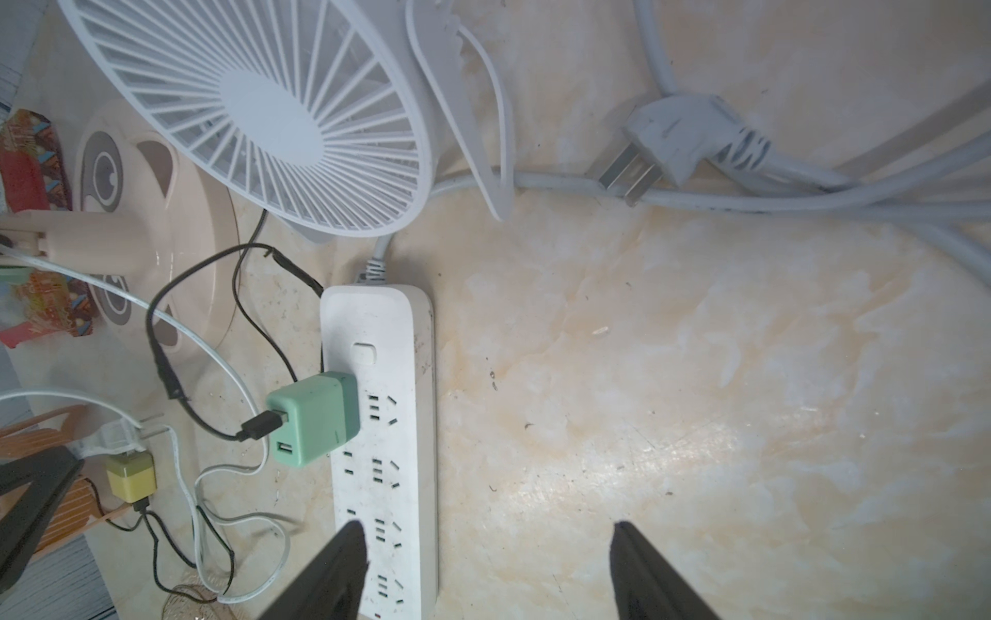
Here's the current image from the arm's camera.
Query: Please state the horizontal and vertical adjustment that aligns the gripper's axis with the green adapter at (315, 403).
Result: 9.9 centimetres left; 3.6 centimetres down.
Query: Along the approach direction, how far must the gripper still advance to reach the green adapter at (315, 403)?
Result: ~9.1 centimetres.
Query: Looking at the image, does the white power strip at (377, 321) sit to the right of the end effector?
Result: Nope.
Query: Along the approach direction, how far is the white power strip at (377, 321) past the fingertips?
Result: ~12.4 centimetres.
